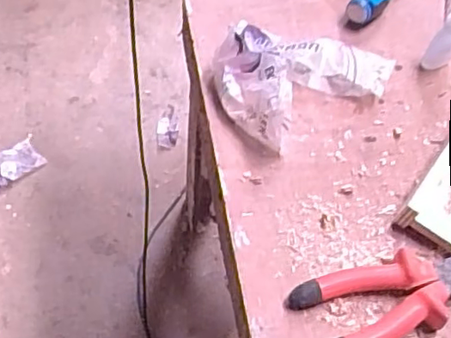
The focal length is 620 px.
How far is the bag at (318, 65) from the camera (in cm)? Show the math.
Edge pixels: (223, 40), (380, 98)
Real size ≈ 16.6 cm
Size in pixels = √((380 − 223)² + (98 − 40)²) = 167 px
Depth = focal length × real size / size in pixels = 620 × 16.6 / 167 = 61.6 cm
